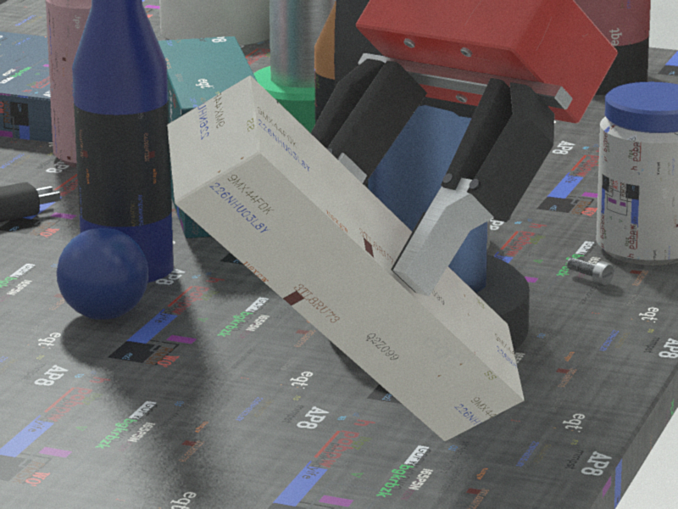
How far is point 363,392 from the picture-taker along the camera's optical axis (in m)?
1.431

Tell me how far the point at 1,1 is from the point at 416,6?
1.966 m

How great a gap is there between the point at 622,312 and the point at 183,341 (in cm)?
27.4

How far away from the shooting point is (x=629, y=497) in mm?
3306

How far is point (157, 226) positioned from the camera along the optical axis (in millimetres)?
1581

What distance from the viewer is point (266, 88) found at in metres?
1.854

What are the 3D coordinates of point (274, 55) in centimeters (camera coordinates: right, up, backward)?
(-4.9, 15.0, -185.9)

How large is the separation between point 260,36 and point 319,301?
3.632ft

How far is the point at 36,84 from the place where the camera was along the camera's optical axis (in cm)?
187.1

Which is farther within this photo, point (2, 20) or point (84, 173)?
point (2, 20)

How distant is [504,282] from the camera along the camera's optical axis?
4.901 ft

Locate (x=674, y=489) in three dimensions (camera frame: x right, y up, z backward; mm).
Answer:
(451, -316, -3328)

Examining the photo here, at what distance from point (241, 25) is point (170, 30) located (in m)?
0.063

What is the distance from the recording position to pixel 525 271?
1604mm

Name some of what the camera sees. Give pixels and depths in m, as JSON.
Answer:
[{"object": "box", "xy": [339, 258], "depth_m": 0.984}]

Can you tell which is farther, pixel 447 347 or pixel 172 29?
pixel 172 29

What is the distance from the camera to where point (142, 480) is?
1.328 meters
